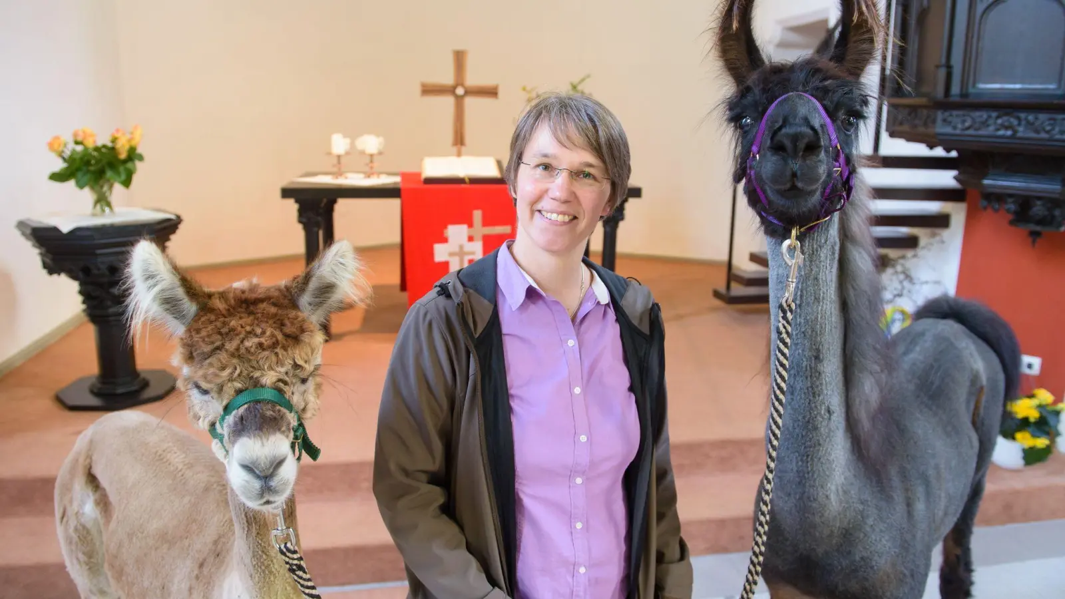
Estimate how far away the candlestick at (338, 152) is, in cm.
509.0
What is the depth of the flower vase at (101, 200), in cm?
376.6
